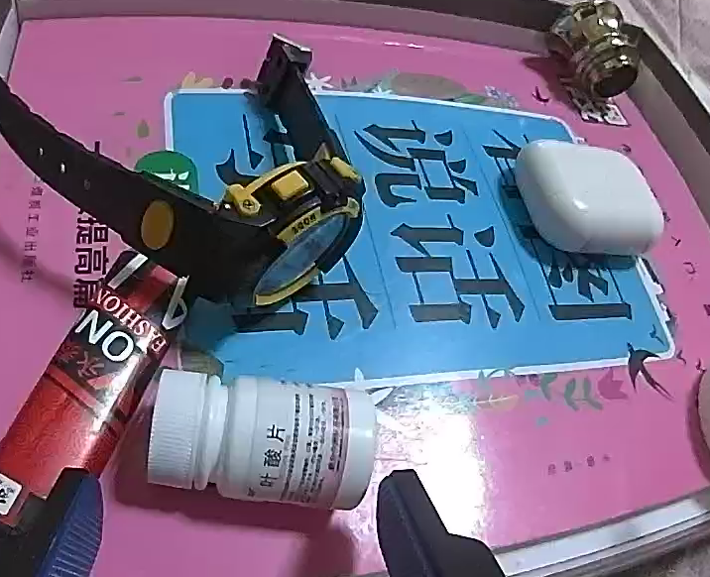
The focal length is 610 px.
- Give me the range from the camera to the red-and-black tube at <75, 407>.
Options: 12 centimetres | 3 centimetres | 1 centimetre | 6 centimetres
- 12 centimetres
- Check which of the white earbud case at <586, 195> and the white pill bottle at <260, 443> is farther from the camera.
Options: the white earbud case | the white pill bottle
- the white earbud case
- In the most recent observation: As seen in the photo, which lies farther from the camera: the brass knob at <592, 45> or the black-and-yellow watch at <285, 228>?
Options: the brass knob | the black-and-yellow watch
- the brass knob
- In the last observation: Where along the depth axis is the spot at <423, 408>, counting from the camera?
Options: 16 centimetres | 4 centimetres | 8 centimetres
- 16 centimetres
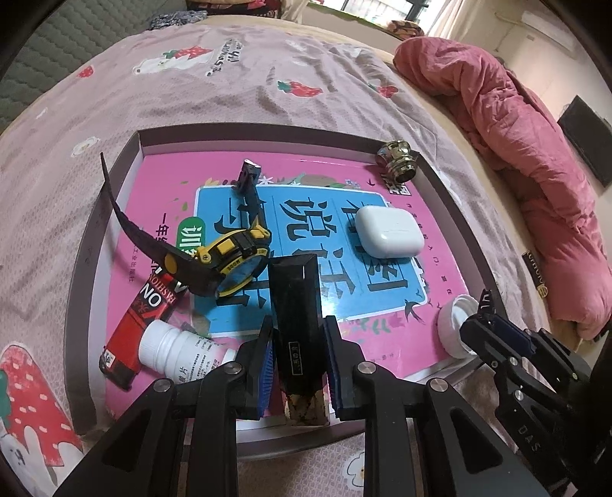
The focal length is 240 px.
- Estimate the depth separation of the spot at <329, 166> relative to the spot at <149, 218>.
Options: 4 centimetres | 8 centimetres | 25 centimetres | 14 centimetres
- 8 centimetres
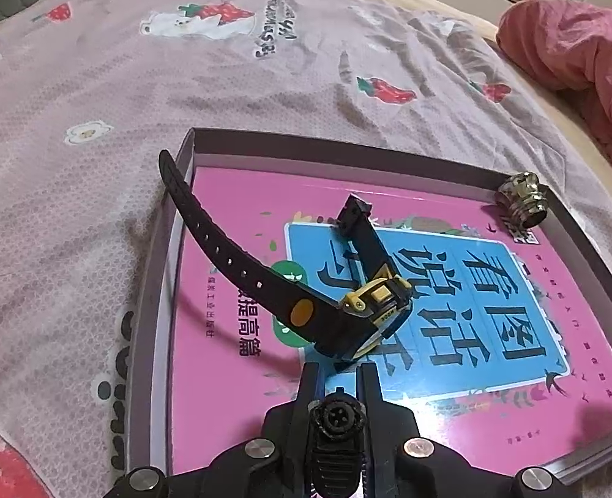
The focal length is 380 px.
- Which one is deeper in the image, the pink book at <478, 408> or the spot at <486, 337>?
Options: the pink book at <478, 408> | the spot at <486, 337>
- the spot at <486, 337>
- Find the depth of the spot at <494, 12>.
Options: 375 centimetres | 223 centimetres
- 223 centimetres
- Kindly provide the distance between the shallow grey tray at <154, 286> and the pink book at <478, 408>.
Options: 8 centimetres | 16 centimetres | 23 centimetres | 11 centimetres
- 16 centimetres
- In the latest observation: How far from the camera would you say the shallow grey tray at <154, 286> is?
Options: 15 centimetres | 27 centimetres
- 15 centimetres
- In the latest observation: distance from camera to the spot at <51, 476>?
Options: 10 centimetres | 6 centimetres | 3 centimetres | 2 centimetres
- 10 centimetres
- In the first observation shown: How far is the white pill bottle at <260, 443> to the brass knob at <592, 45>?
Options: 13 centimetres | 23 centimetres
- 23 centimetres
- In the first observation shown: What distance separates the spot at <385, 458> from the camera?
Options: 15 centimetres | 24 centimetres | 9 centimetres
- 15 centimetres
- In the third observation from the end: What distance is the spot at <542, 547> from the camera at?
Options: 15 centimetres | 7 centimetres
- 15 centimetres
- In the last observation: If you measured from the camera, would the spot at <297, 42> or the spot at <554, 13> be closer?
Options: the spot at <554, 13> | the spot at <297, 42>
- the spot at <297, 42>
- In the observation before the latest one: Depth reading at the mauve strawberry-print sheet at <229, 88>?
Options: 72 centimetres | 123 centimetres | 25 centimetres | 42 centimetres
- 25 centimetres
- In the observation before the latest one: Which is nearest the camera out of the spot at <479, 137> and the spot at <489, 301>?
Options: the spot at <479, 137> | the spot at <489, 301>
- the spot at <489, 301>
